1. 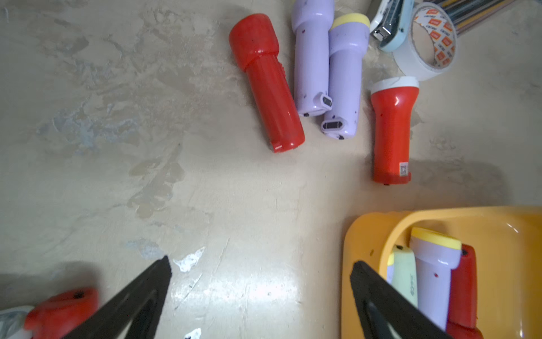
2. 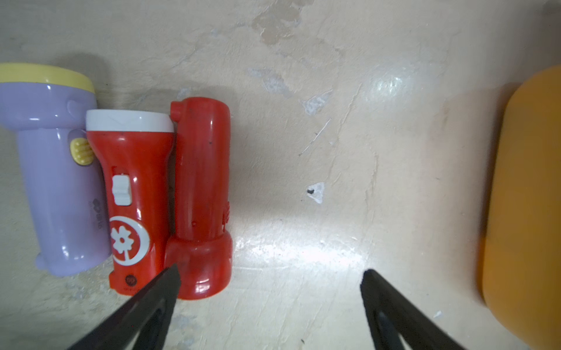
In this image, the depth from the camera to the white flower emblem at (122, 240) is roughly 124 millimeters.
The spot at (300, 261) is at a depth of 173 millimeters.
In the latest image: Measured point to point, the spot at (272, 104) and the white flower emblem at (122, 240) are 138 millimeters apart.
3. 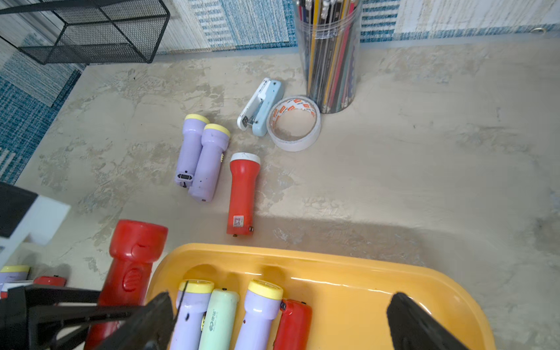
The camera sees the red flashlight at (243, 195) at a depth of 338 millimeters.
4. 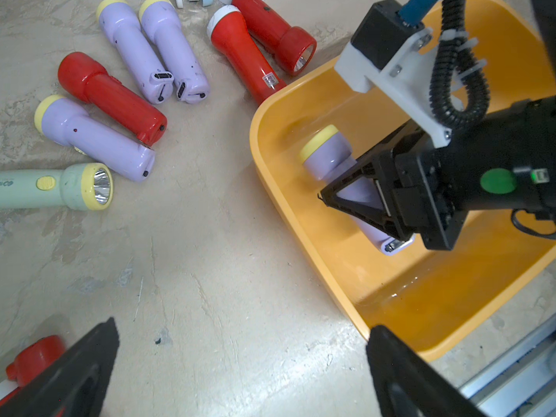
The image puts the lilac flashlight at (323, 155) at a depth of 255 millimeters.
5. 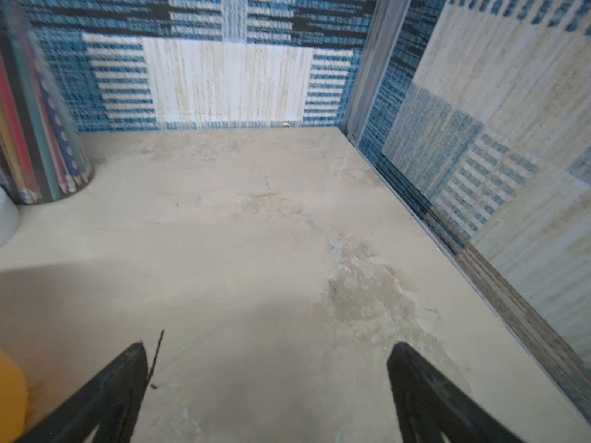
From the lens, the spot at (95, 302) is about 180 millimeters away.
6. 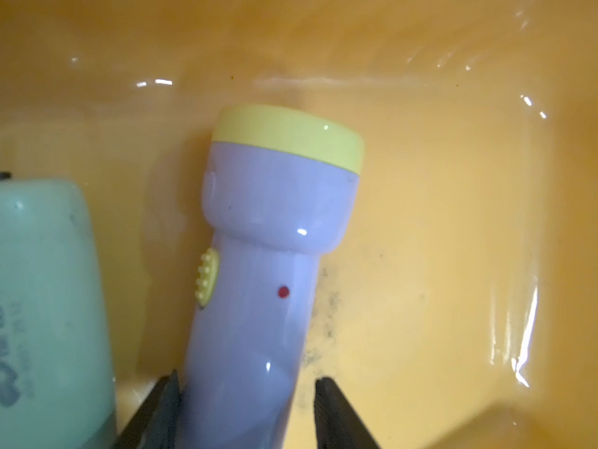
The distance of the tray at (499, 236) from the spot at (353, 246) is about 106 millimeters.
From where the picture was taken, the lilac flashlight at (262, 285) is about 87 millimeters away.
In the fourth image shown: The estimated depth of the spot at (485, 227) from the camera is 330 millimeters.
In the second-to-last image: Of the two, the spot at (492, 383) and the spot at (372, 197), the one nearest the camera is the spot at (492, 383).
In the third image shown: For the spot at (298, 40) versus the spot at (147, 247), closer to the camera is the spot at (147, 247).
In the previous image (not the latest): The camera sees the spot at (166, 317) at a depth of 185 millimeters.
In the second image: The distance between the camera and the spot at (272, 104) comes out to 164 millimeters.
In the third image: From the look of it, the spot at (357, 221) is 314 millimeters from the camera.
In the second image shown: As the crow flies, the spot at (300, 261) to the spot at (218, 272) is 76 millimeters.
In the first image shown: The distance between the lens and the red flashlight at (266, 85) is 187 millimeters.
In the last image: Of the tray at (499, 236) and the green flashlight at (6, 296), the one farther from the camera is the tray.
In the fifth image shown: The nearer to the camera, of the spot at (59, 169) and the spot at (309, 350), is the spot at (309, 350).
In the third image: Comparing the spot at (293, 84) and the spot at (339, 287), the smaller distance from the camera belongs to the spot at (339, 287).
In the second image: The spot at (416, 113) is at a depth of 177 millimeters.
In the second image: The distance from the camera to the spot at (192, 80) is 156 millimeters.
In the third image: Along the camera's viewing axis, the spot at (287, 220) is 338 millimeters out.
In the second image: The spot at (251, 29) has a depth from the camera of 159 millimeters.
